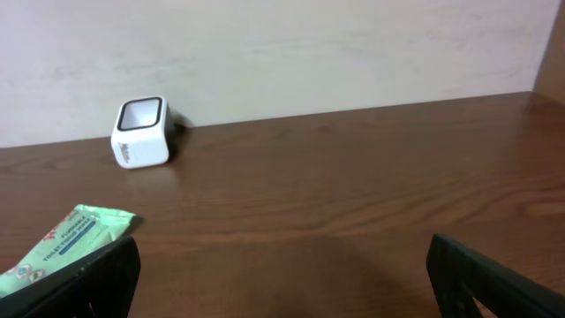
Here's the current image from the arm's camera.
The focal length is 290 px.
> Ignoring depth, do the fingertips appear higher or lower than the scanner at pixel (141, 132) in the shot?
lower
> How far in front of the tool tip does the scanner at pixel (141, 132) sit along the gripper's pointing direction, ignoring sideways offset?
approx. 36.4 centimeters
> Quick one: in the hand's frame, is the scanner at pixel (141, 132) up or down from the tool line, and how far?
down: 8.4 centimeters
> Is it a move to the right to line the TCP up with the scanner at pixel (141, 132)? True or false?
false
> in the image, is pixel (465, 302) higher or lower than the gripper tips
lower
